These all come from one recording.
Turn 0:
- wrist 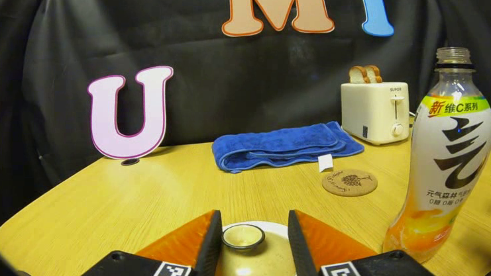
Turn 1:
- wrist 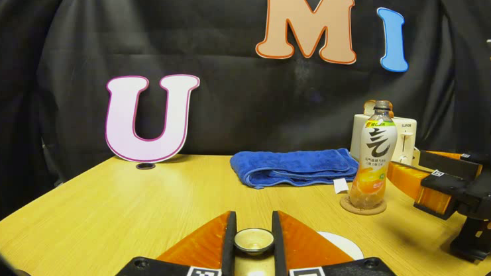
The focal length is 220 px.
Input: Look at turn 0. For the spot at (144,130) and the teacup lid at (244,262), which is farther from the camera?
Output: spot at (144,130)
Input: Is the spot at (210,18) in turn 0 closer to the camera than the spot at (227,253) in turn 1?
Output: nope
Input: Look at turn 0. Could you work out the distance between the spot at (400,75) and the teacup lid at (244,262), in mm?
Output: 732
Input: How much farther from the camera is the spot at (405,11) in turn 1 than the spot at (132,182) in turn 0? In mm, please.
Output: 125
